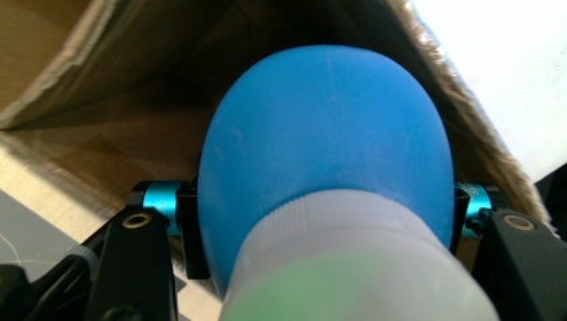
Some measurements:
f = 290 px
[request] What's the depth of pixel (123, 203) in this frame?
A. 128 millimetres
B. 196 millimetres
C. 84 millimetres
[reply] C
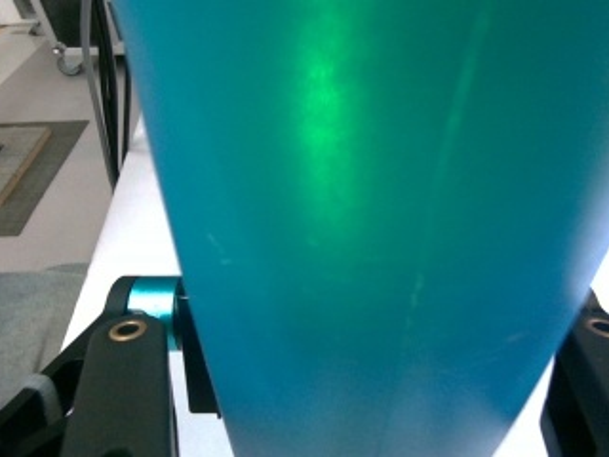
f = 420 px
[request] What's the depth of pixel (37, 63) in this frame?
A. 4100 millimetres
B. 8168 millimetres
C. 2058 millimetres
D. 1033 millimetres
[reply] C
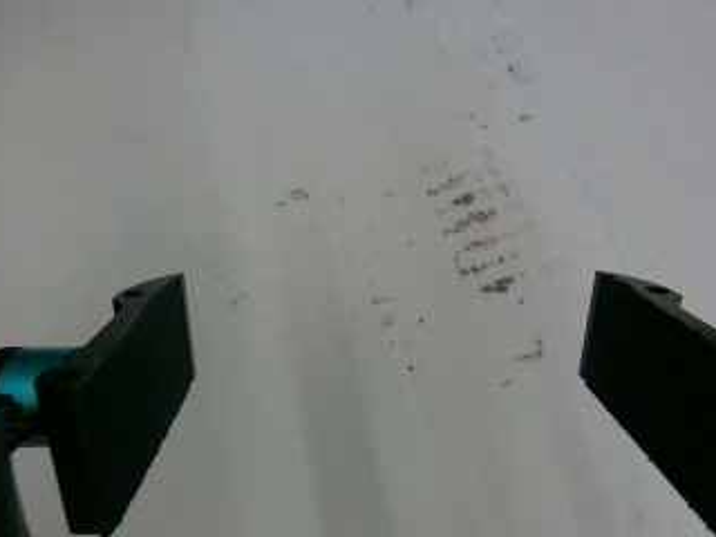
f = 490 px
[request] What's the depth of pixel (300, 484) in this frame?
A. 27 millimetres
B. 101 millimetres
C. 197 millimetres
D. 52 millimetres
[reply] C
